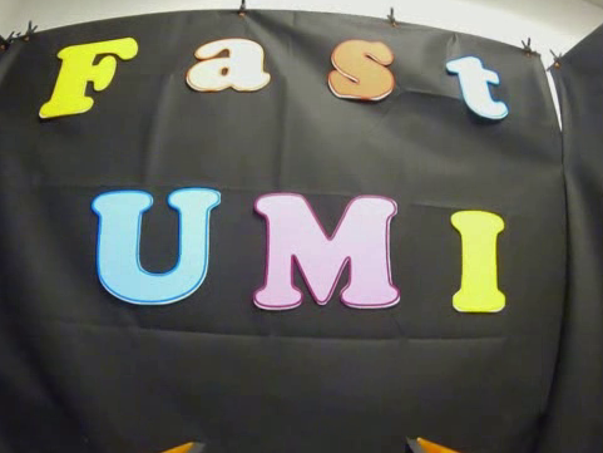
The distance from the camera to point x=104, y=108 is one hundred fifteen centimetres.
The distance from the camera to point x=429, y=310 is one hundred three centimetres.
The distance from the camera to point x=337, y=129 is one hundred nineteen centimetres.
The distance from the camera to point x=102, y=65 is one hundred twenty centimetres.
